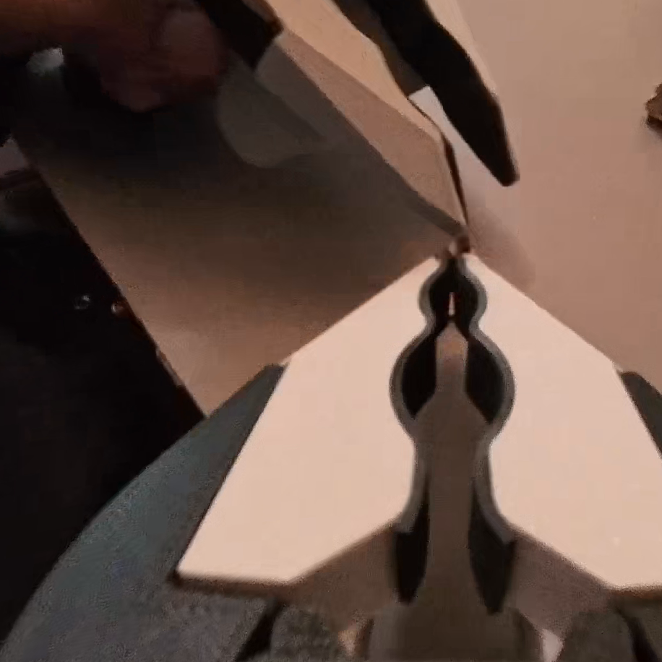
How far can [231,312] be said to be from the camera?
191 mm

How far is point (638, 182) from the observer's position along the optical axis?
18.5 centimetres

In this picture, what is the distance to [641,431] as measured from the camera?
76mm

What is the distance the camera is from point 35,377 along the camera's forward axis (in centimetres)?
20.6

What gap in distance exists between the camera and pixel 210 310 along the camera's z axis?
193mm
